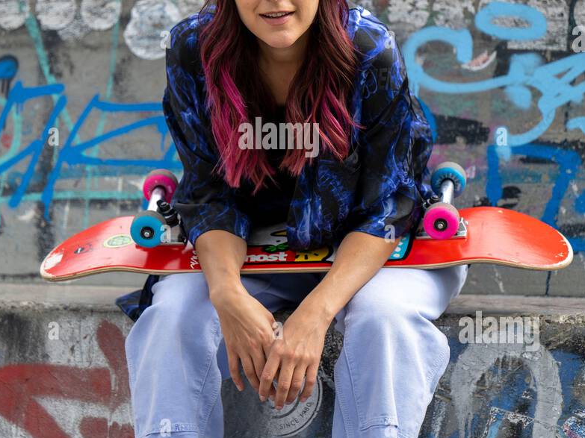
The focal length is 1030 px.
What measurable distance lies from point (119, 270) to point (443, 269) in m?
0.99

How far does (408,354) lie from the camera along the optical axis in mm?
2811

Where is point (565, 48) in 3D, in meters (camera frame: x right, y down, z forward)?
(1.03, -0.64, 3.88)

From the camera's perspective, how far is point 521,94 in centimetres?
390

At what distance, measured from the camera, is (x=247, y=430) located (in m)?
3.41

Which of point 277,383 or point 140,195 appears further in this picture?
point 140,195

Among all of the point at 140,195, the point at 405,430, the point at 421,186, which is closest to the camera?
the point at 405,430

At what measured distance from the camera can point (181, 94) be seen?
3.04 m

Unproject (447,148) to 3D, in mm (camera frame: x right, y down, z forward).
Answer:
(593, -271, 3943)

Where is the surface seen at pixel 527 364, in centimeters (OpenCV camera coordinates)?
(77, 48, 345)

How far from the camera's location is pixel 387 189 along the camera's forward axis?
301 centimetres

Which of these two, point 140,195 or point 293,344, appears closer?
point 293,344

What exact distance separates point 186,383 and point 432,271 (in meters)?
0.82

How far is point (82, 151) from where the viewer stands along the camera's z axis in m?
4.04

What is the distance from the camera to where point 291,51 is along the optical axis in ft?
9.95

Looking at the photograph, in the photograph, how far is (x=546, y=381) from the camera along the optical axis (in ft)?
11.3

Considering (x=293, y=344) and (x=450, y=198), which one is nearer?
(x=293, y=344)

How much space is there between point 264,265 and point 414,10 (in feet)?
4.51

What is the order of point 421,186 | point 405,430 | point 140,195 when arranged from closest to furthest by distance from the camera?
1. point 405,430
2. point 421,186
3. point 140,195

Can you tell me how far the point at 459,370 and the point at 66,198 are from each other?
1.66m

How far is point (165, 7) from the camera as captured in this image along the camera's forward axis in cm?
401

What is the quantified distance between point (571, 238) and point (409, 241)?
38.7 inches

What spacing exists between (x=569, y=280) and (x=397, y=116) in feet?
4.27
